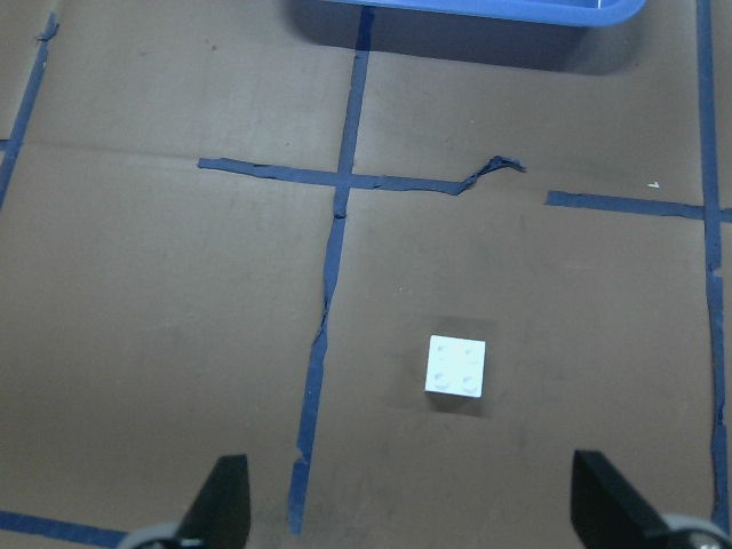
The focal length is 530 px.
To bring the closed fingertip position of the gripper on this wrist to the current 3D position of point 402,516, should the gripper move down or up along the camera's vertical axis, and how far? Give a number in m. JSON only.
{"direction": "down", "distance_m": 0.082}

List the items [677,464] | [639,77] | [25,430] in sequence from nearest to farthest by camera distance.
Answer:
[677,464]
[25,430]
[639,77]

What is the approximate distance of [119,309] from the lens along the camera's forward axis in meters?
0.344

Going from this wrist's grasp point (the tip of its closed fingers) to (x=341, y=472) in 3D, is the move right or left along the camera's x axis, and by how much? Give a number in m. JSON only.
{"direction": "left", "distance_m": 0.029}

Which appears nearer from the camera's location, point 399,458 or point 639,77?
point 399,458

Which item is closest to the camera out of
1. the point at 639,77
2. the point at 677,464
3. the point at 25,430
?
the point at 677,464

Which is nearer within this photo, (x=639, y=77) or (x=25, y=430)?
(x=25, y=430)

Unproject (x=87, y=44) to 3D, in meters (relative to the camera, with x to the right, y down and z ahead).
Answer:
(-0.214, -0.171, 0.395)

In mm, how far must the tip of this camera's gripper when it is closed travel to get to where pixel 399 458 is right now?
161

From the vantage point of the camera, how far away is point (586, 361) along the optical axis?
0.320 m

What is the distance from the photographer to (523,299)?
33.1 cm

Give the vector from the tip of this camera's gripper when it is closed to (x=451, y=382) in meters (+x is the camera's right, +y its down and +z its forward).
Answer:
(0.034, 0.004, 0.142)

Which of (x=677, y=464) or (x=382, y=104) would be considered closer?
(x=677, y=464)

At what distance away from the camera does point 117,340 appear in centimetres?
33.9

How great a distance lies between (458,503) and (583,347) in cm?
12.0

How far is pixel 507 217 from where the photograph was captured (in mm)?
345

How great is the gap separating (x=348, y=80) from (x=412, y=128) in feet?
0.194

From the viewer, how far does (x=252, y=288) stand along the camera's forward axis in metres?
0.342

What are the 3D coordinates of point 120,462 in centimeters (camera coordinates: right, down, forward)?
(-15.3, 11.7, 32.0)

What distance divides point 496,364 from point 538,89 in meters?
0.191

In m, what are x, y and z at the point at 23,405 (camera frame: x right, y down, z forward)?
(-0.220, 0.085, 0.332)

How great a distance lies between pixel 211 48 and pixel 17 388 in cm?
26.7

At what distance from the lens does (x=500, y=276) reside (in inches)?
13.22

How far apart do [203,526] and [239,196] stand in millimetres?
275

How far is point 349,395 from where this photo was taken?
323mm

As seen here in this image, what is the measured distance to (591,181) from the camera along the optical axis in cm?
34.7

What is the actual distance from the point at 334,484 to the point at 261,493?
1.72 inches
